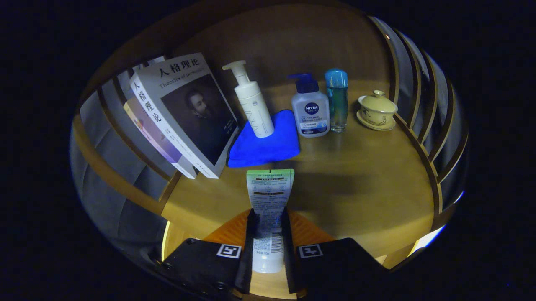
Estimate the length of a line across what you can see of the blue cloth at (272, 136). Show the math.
Physical size ≈ 12.7 cm
Opposite edges: (233, 145), (296, 132)
Apparent size = √((296 − 233)² + (145 − 132)²) = 64 px
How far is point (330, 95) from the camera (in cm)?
18.4
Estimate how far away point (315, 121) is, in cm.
21.7
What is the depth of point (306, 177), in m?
0.200
